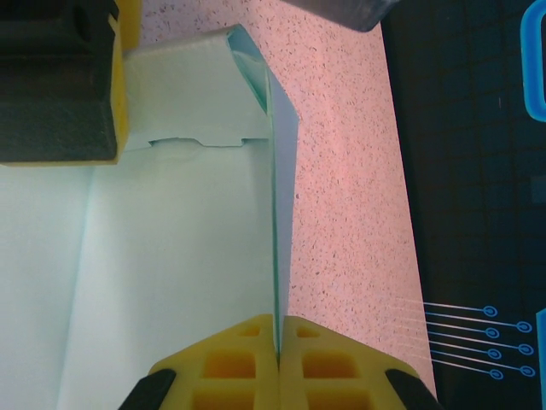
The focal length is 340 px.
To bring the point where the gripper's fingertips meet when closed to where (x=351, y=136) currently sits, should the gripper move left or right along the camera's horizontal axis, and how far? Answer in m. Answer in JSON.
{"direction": "right", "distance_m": 0.079}

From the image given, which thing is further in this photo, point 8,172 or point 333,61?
point 333,61

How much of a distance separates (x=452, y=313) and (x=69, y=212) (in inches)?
21.69

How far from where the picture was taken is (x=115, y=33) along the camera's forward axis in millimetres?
77

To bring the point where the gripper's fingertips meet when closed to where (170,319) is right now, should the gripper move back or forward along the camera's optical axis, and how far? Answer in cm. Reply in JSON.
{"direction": "forward", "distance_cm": 5.7}

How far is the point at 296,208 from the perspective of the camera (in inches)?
10.76

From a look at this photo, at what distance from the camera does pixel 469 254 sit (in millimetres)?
479

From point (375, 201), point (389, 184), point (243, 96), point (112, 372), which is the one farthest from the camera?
point (389, 184)

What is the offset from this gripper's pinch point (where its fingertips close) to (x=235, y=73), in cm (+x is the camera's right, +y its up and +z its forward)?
(-1.3, 7.4, 0.4)

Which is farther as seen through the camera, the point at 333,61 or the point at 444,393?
the point at 444,393

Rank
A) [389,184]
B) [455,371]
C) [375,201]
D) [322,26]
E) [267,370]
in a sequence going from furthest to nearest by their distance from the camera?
1. [455,371]
2. [389,184]
3. [375,201]
4. [322,26]
5. [267,370]

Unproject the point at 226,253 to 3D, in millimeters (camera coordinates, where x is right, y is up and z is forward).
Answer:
(-20, -19, 140)

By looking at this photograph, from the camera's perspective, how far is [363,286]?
1.183 ft

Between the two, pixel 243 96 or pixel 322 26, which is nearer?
pixel 243 96

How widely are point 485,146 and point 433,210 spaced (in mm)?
111

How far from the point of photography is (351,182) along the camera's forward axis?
348 mm

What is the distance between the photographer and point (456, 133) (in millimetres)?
443

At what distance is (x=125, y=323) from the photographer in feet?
0.504

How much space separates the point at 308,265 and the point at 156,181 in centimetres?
16.8

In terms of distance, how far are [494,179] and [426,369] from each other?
0.307 metres

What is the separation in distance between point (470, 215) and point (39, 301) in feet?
1.628

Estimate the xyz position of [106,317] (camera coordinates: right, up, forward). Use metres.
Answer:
(-0.078, -0.050, 0.153)

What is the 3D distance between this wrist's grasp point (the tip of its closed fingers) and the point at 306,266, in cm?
19.1

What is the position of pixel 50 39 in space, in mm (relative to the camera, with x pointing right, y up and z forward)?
(-41, 31, 61)

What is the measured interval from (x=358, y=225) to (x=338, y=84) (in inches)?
5.78

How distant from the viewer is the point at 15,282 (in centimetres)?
13.0

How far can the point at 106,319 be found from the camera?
15.3 cm
